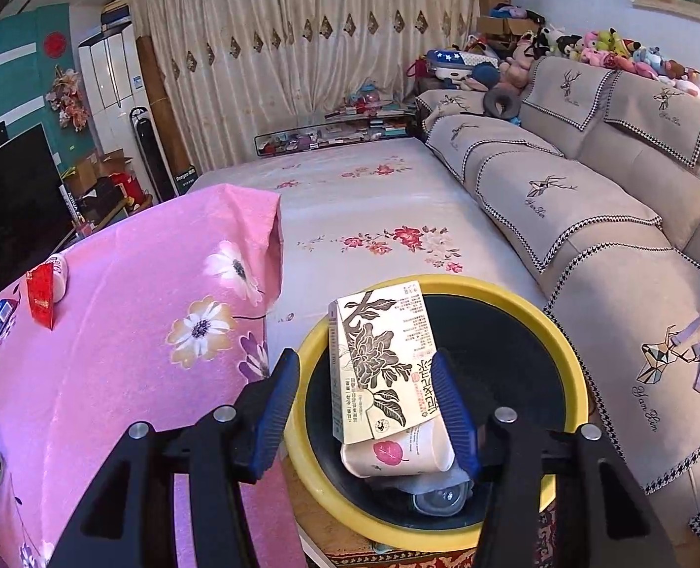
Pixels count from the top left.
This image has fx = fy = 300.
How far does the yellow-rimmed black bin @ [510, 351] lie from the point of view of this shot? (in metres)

0.242 m

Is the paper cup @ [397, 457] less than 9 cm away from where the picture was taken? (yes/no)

no

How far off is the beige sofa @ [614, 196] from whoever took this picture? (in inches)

26.8 in

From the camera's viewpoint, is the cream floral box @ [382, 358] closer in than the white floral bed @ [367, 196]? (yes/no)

yes

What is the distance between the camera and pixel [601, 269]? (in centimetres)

52.1 cm

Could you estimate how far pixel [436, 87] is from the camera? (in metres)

1.633 m

